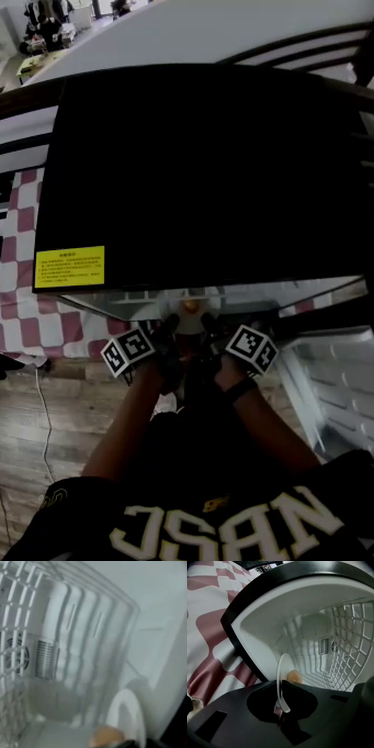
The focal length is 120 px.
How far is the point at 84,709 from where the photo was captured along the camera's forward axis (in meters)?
0.295

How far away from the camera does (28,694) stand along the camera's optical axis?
0.987ft

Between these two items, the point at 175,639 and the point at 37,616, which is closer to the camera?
the point at 175,639

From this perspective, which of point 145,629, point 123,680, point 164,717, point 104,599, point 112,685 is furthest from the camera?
point 112,685

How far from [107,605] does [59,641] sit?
12.5 cm

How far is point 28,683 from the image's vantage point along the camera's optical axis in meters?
0.294

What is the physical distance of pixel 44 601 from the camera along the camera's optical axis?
258 millimetres

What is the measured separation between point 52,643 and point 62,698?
0.441 ft

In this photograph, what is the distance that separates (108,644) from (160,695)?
7.40 inches

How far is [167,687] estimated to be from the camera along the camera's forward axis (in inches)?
3.10

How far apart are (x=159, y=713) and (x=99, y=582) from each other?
0.674 feet

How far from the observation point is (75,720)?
0.996 ft

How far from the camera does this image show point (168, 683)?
78 mm

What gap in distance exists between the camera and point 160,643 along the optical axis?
0.365 feet

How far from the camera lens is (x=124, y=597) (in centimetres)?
21.4

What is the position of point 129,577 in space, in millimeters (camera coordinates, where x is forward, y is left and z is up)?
(139, -38, 101)

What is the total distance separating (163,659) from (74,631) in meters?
0.205

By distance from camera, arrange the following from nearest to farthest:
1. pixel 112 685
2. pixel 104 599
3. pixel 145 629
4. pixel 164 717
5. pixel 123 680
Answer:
pixel 164 717
pixel 145 629
pixel 123 680
pixel 104 599
pixel 112 685

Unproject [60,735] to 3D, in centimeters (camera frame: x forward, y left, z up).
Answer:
(26.8, 10.1, -20.0)

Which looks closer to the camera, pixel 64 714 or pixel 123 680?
pixel 123 680

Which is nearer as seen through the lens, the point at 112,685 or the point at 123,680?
the point at 123,680

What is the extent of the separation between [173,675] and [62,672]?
9.84 inches

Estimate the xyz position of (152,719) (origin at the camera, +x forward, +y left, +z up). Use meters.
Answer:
(0.096, -0.058, -0.066)
